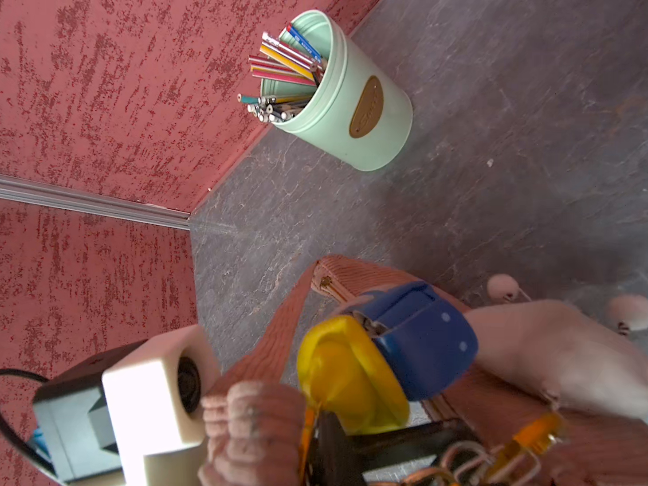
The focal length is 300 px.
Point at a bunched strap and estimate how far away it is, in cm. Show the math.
Location: (253, 442)
Endpoints: (207, 446), (298, 452)
Apparent size = sqrt((298 - 207)^2 + (452 - 446)^2) = 91 px
Actual size: about 2.4 cm
Depth = focal length * actual size / apparent size = 300 * 2.4 / 91 = 7.9 cm
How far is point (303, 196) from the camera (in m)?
0.500
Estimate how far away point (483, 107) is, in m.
0.314
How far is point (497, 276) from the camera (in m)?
0.281
